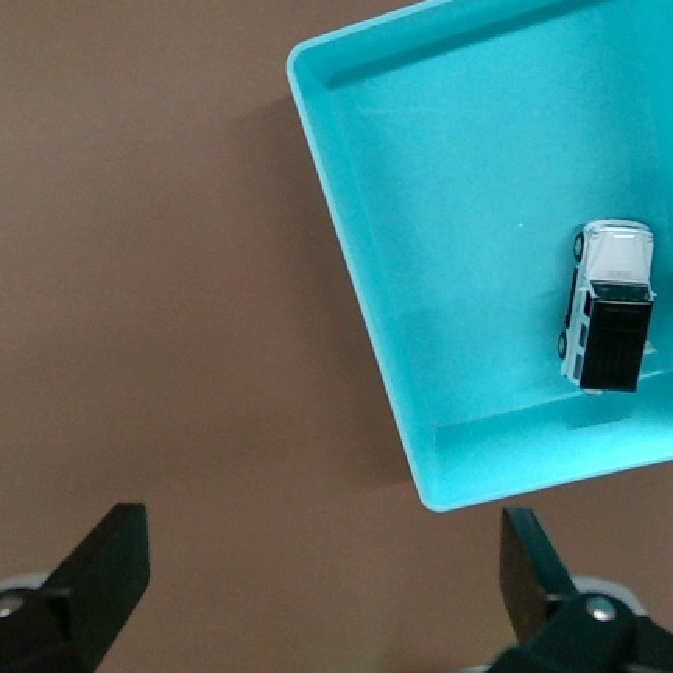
Question: Fingertips to the toy at pixel column 603, row 337: how far?
(A) 325 millimetres
(B) 201 millimetres
Answer: (A) 325 millimetres

